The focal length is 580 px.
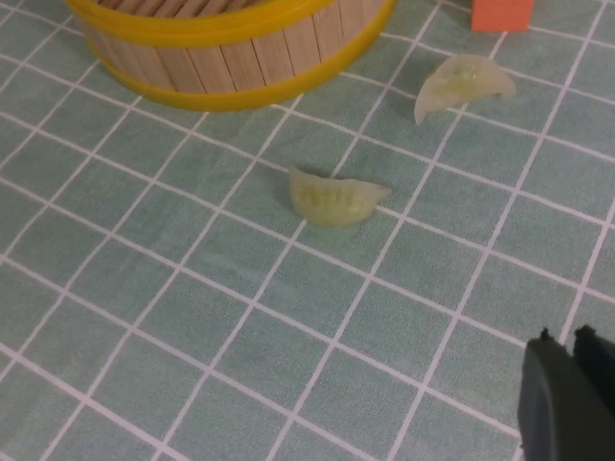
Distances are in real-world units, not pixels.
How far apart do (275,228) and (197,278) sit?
0.167ft

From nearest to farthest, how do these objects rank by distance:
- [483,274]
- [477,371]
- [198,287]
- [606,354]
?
1. [606,354]
2. [477,371]
3. [483,274]
4. [198,287]

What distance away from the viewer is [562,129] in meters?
0.331

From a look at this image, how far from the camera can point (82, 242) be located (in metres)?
0.347

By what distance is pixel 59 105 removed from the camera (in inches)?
15.99

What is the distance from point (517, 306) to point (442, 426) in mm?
70

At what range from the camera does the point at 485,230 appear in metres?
0.308

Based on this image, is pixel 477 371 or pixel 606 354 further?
pixel 477 371

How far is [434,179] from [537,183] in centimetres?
5.7

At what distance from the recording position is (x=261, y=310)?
0.308 m

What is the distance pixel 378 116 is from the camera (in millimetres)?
358

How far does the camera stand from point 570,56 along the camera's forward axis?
0.356 m

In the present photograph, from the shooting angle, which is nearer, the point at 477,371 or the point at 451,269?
the point at 477,371

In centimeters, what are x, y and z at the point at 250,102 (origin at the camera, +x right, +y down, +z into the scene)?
(-3.6, -8.1, 37.1)

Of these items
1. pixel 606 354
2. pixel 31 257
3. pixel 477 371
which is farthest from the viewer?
pixel 31 257

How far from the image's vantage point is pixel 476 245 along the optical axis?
0.305m

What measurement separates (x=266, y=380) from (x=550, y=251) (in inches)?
6.29

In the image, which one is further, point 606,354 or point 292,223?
point 292,223

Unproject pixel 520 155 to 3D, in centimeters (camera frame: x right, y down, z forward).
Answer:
(12.1, -4.3, 32.7)

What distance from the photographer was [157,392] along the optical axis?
0.295 meters

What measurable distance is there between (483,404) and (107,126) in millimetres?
288

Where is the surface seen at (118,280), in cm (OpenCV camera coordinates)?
(-10.5, 2.8, 33.0)

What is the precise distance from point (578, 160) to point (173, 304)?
237mm
